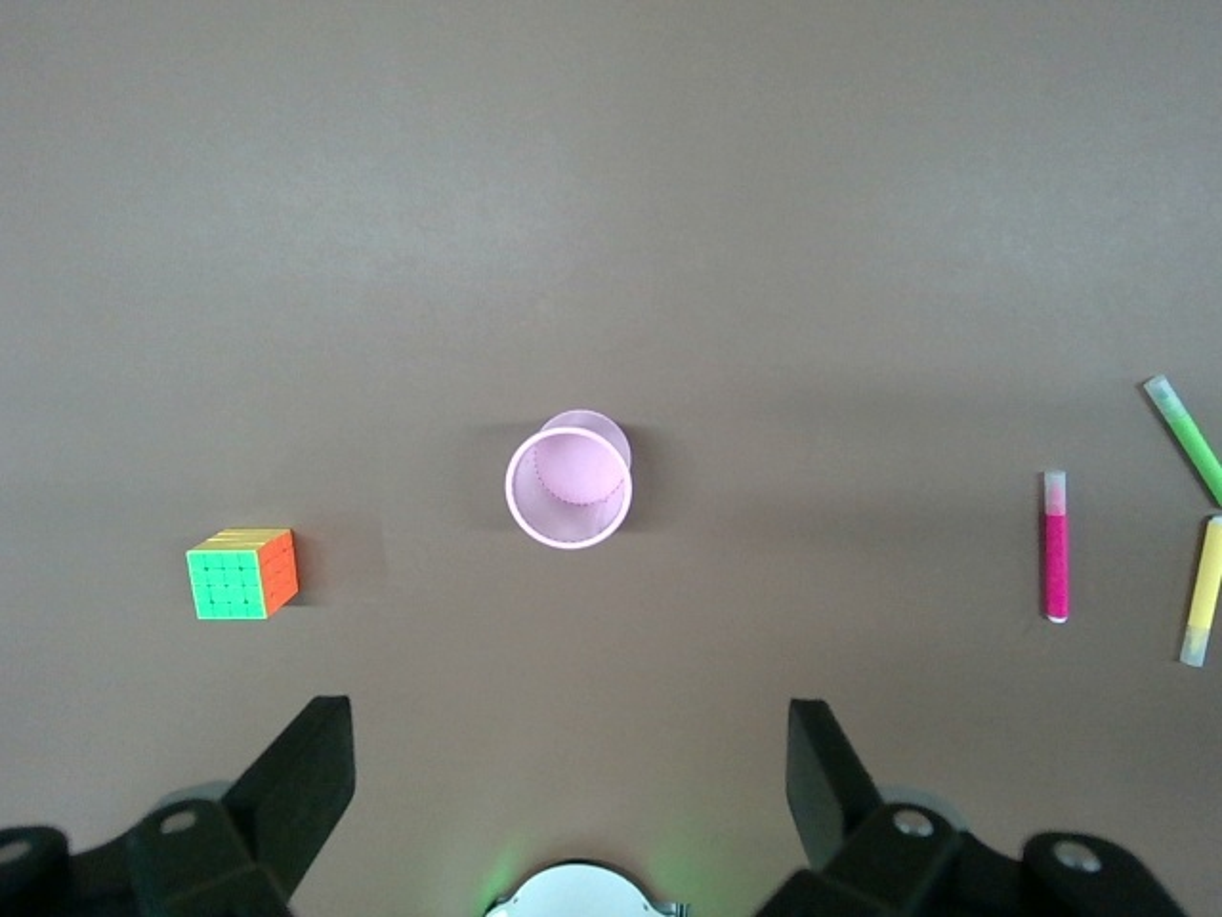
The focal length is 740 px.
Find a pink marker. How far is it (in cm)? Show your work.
Position in the image: (1051, 556)
Opposite edges: (1056, 470), (1056, 621)
Apparent size = 621 - 470 = 151 px
Actual size: about 13.0 cm
Distance from the camera = focal length * actual size / apparent size = 740 * 13.0 / 151 = 63.7 cm
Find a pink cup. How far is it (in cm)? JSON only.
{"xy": [568, 490], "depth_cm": 61.8}
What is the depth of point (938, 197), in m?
0.562
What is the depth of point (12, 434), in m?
0.641
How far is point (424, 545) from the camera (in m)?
0.646
